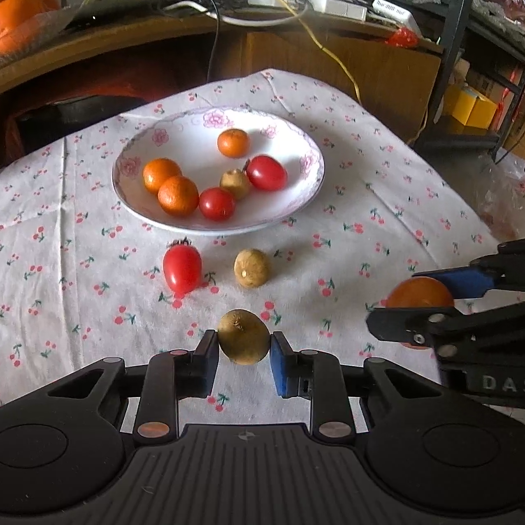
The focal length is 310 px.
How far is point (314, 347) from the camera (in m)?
0.191
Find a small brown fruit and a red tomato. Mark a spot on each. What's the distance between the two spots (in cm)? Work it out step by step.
Small brown fruit: pixel (243, 337), depth ~ 14.5 cm
Red tomato: pixel (182, 268), depth ~ 19.9 cm
Difference in the image plane ~ 5.2 cm
Depth difference = 19.9 - 14.5 = 5.4 cm
Distance = sqrt(difference in the image plane**2 + depth difference**2) = sqrt(5.2**2 + 5.4**2) = 7.5 cm
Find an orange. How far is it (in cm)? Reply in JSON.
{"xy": [419, 293], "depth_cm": 14.5}
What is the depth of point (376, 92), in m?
0.465
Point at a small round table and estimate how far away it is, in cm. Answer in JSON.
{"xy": [20, 278], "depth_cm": 21.0}
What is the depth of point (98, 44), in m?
0.253
